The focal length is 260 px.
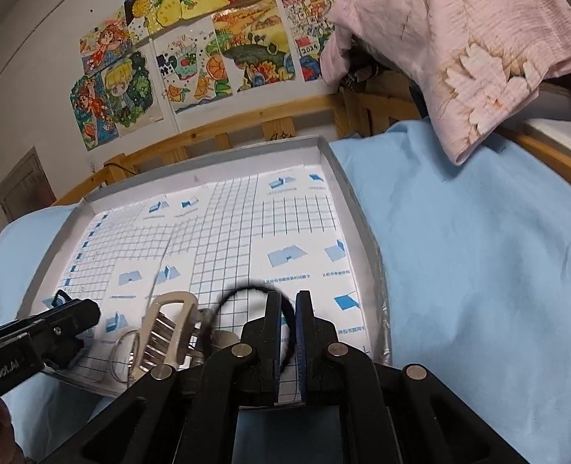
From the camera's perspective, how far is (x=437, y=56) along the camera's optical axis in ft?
0.55

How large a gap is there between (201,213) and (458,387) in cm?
24.9

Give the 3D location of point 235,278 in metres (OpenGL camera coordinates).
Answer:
(-0.036, -0.033, -0.182)

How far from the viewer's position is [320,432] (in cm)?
9.1

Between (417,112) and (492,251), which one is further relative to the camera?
(417,112)

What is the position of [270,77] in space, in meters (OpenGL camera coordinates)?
(-0.056, 0.586, -0.857)

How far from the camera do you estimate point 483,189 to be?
0.15 m

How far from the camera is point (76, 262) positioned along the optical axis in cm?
23.6

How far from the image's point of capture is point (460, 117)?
0.533 ft

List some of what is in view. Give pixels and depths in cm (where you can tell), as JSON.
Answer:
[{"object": "wooden bed rail", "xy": [239, 128], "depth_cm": 92.4}, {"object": "black hair tie", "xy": [239, 292]}, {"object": "pink floral cloth", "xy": [463, 46], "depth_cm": 15.0}, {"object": "beige clip", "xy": [167, 332]}]

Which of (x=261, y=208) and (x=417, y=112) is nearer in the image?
(x=261, y=208)

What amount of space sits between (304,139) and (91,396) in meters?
0.31

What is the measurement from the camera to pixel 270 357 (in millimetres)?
78

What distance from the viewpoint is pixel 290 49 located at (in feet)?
2.60

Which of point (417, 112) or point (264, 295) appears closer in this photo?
point (264, 295)

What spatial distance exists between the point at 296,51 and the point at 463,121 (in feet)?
2.86

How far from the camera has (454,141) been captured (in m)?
0.17

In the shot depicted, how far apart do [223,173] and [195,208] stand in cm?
5.7
